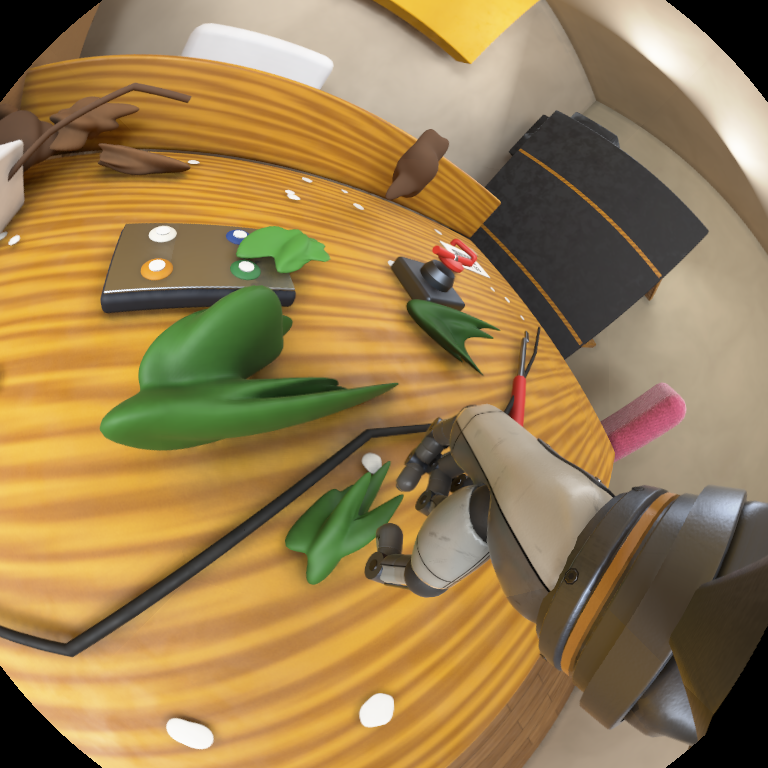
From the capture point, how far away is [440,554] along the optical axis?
0.09 metres

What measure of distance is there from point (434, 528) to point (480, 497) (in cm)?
2.1

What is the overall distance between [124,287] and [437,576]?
0.32m

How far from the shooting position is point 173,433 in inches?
4.60

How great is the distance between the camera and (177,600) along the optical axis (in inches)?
4.54

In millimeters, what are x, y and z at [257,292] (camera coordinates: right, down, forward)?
(-76, -55, 156)

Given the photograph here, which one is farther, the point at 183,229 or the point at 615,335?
the point at 615,335

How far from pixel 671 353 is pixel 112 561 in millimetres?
2220

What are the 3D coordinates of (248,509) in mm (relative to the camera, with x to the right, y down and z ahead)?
(-101, 93, 183)

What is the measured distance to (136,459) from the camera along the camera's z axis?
150mm

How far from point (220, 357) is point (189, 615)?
6.89 inches

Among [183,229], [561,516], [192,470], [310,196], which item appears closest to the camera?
[561,516]

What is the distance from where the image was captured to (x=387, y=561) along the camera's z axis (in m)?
0.12

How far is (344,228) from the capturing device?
1.716ft

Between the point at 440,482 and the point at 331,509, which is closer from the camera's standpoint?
the point at 440,482

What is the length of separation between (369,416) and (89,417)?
266 millimetres

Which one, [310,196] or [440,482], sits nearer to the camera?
[440,482]

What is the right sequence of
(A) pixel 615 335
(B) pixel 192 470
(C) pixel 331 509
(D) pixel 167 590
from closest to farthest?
(D) pixel 167 590 → (B) pixel 192 470 → (C) pixel 331 509 → (A) pixel 615 335

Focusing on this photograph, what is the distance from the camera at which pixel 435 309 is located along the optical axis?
0.43 m

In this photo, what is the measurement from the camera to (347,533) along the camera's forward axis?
184 mm

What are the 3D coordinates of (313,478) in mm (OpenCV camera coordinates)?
(-54, 73, 209)

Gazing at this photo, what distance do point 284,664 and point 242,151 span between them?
89.9 centimetres

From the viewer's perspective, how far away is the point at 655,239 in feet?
2.40
